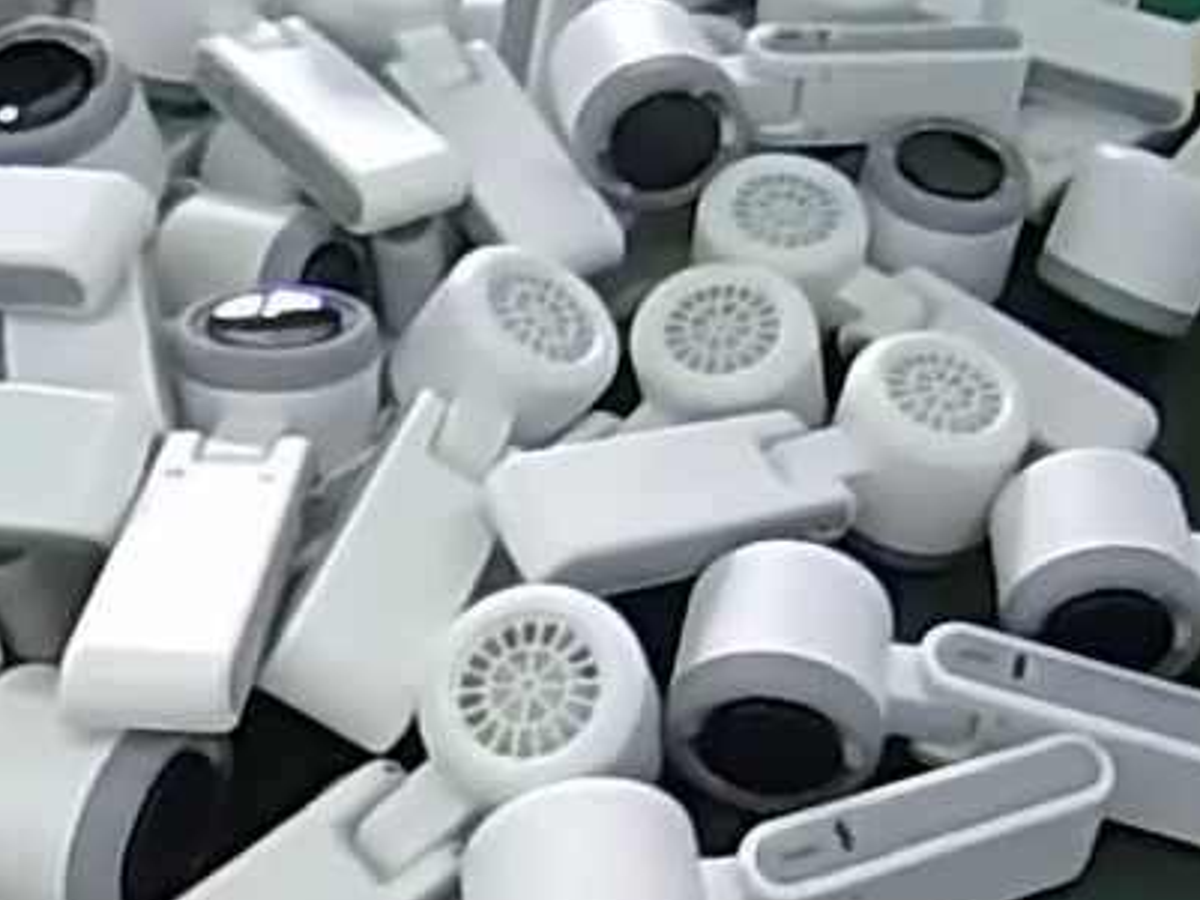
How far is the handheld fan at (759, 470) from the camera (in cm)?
56.2
